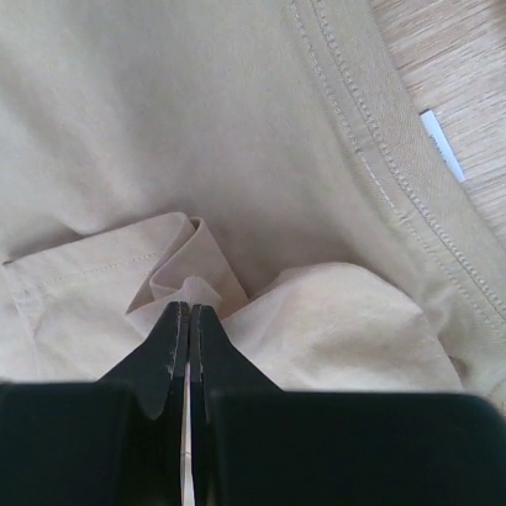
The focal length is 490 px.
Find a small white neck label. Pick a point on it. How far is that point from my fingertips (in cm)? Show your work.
Where the fingertips would meet: at (190, 315), depth ≈ 14.9 cm
Small white neck label: at (428, 119), depth ≈ 17.0 cm
Ahead = object depth - fingertip depth = 17.0 - 14.9 = 2.1 cm
Right of the fingertips ≈ 8.4 cm
Down from the fingertips ≈ -6.7 cm
Straight-line distance = √(ahead² + right² + down²) = √(2.1² + 8.4² + (-6.7)²) = 10.9 cm
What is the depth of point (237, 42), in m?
0.17
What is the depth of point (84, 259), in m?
0.21
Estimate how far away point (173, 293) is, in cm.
20.2
